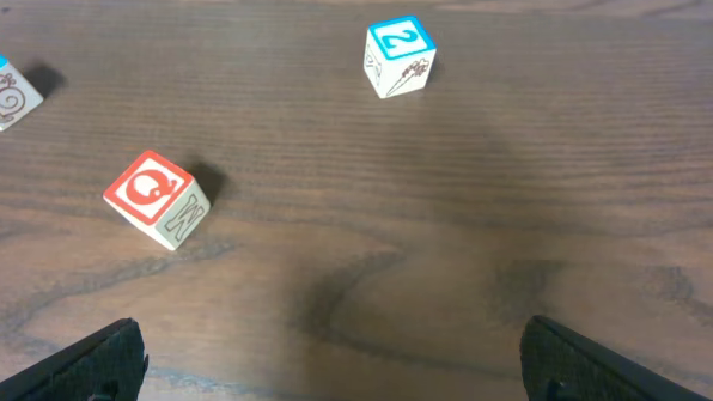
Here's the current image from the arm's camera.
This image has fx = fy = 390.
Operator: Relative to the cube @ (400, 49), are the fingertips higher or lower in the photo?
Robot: The fingertips are lower in the photo.
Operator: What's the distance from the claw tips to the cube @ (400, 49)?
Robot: It measures 16.8 cm.
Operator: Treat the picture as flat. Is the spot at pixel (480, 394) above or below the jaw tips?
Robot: In the picture, the spot at pixel (480, 394) is below the jaw tips.
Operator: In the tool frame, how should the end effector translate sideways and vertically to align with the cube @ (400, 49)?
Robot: The gripper should go 3.8 cm to the right and 6.1 cm up.
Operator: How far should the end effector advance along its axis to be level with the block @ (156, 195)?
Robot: Approximately 8.5 cm.
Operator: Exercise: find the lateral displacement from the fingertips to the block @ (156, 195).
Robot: 7.6 cm to the left or so.
